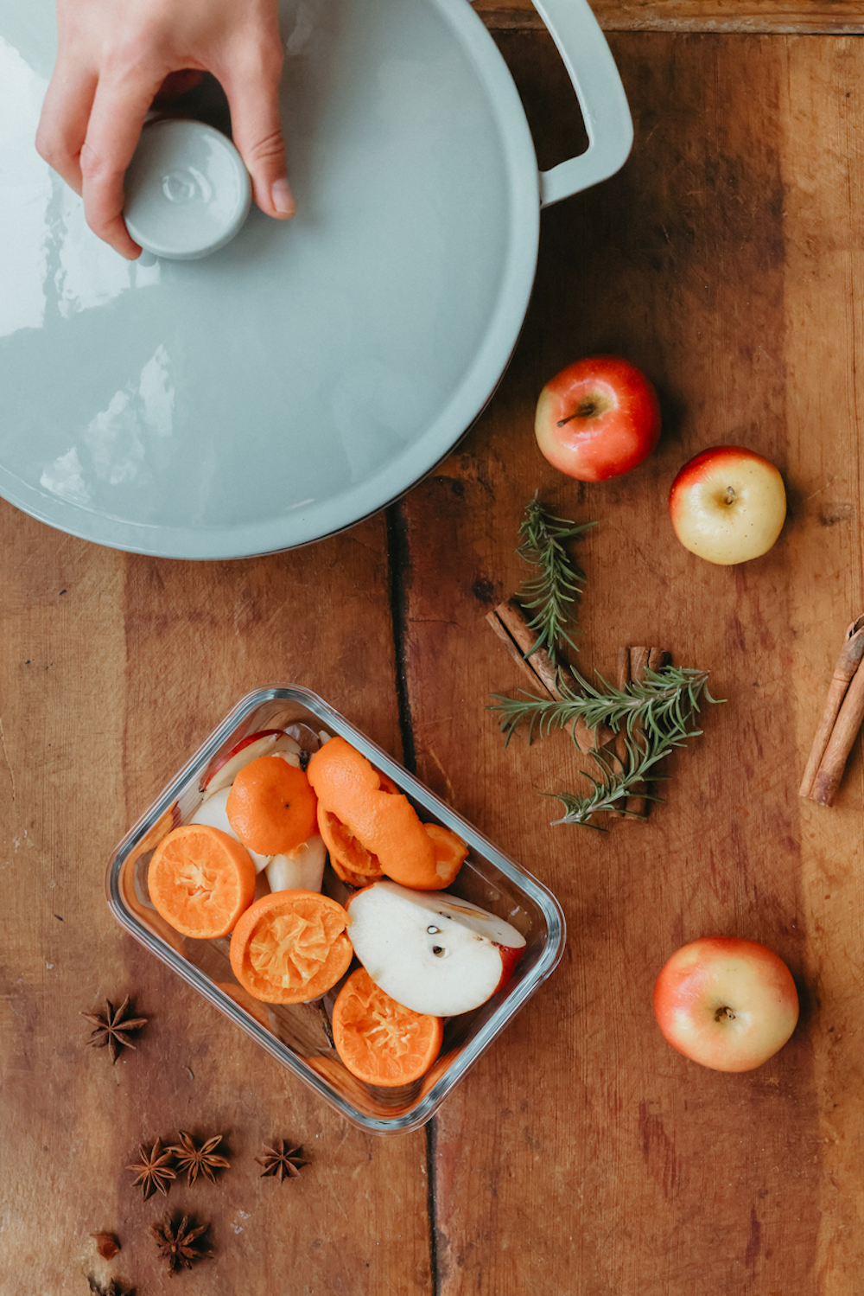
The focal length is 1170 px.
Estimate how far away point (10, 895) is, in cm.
62.0
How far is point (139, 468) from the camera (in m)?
0.48
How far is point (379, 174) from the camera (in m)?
0.47
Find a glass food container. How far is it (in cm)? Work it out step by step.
Location: (311, 1018)
Edge pixels: (168, 786), (486, 1046)
Size in pixels = √((486 − 168)² + (1046 − 786)²) = 411 px
Physical size ≈ 21.1 cm
Distance from the camera = focal length × physical size ÷ size in pixels = 1170 × 21.1 ÷ 411 = 60.1 cm
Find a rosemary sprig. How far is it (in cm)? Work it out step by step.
Location: (625, 713)
Edge pixels: (508, 742), (718, 700)
Size in pixels = √((718 − 508)² + (742 − 700)²) = 214 px
Physical size ≈ 11.1 cm
Distance from the camera = focal length × physical size ÷ size in pixels = 1170 × 11.1 ÷ 214 = 60.7 cm
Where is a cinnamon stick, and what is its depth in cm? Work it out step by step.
Location: (540, 667)
Edge pixels: (498, 605), (599, 747)
Size in pixels = √((599 − 498)² + (747 − 605)²) = 174 px
Physical size ≈ 9.1 cm
Distance from the camera = focal length × physical size ÷ size in pixels = 1170 × 9.1 ÷ 174 = 61.2 cm
